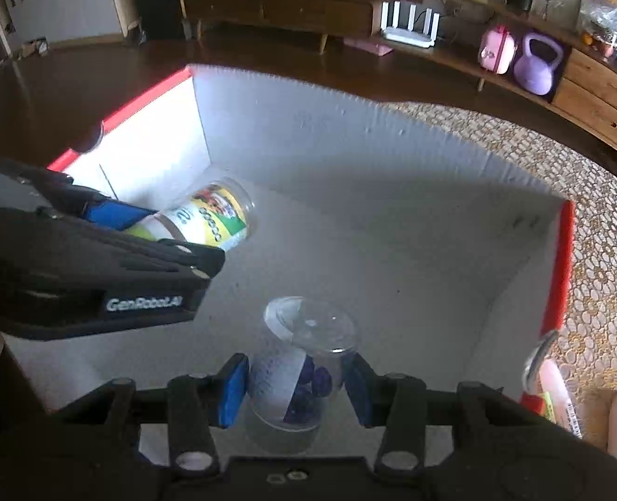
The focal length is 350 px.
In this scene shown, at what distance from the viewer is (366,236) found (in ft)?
0.877

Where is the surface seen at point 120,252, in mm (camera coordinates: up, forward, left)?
(0, 105, 63)

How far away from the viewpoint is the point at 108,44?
2111 mm

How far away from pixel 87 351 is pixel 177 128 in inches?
7.43

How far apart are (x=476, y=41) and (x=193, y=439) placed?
6.195 feet

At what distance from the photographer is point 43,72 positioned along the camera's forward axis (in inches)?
81.47

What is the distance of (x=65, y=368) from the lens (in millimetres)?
201

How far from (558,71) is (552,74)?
3.3 centimetres

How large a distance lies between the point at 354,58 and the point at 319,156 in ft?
5.324

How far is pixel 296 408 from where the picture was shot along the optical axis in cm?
11.4

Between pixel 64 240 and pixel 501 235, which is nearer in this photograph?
pixel 64 240

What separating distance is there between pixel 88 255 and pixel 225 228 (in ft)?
0.339

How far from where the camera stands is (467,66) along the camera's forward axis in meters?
1.253

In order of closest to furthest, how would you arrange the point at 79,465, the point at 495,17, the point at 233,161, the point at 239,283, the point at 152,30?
1. the point at 79,465
2. the point at 239,283
3. the point at 233,161
4. the point at 495,17
5. the point at 152,30

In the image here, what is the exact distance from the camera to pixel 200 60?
164.3cm

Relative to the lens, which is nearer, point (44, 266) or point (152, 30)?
point (44, 266)

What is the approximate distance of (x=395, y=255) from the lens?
256 millimetres

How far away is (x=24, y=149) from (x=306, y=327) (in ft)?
6.671

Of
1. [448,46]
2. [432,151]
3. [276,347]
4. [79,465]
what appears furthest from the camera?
[448,46]

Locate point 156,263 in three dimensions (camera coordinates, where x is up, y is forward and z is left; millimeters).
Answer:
(-4, 114, 53)

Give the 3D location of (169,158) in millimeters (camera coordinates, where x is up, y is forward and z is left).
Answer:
(79, 267, 115)

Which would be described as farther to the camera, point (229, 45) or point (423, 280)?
point (229, 45)

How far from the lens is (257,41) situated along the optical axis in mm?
1737
